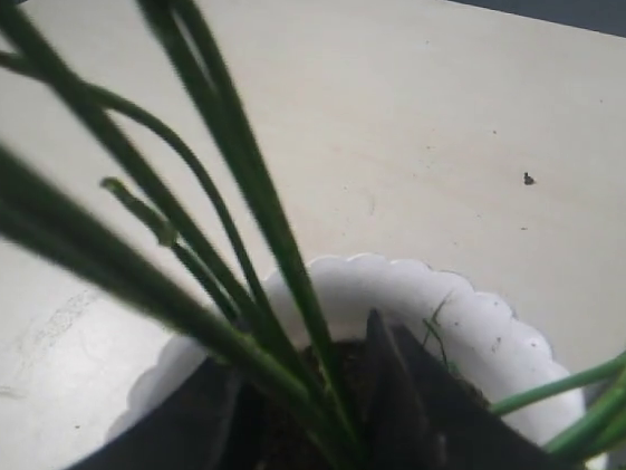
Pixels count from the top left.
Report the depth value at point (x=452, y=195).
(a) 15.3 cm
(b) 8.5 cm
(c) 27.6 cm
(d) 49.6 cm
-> c
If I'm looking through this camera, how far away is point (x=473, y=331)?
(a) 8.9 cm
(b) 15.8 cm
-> b
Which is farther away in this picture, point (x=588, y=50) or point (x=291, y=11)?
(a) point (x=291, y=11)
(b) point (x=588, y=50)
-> a
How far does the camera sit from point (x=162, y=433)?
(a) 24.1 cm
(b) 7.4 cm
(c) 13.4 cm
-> b
